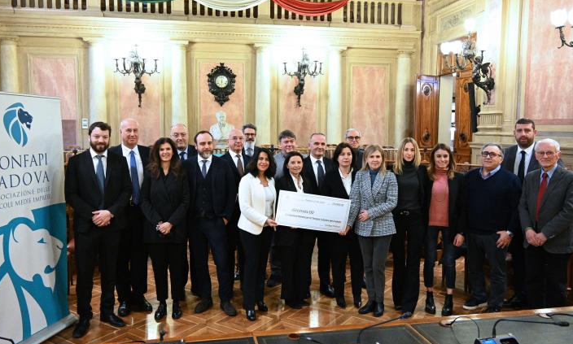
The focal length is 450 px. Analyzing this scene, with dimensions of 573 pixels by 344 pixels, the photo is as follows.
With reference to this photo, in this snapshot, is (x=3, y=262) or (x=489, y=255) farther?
(x=489, y=255)

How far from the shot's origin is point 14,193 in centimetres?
316

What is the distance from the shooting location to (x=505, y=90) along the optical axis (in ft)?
25.2

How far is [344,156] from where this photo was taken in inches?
157

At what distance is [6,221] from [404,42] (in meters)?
9.37

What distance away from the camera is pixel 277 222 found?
12.3 feet

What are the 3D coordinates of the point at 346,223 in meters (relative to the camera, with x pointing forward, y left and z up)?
(3.90, -0.52, -0.44)

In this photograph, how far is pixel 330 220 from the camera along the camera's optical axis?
3859 millimetres

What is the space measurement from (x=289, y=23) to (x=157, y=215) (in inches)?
297

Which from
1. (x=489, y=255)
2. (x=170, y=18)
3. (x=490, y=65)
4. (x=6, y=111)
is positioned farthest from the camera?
(x=170, y=18)

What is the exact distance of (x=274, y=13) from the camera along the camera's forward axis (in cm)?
1007

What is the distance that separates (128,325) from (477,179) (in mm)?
3207

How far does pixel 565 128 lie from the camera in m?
6.62

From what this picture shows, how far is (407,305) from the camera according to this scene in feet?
13.0

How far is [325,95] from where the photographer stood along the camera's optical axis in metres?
10.6

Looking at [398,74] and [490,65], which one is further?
[398,74]

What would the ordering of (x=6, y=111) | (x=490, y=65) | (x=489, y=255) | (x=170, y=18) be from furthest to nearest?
1. (x=170, y=18)
2. (x=490, y=65)
3. (x=489, y=255)
4. (x=6, y=111)

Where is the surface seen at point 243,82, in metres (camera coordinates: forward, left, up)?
(10.21, 0.97, 2.04)

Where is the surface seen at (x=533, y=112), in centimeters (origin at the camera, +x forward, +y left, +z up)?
(719, -392, 94)

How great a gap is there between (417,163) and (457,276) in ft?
6.86

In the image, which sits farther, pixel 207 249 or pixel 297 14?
pixel 297 14

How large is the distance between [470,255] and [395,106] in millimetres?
7186

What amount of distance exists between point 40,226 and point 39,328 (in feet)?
2.55
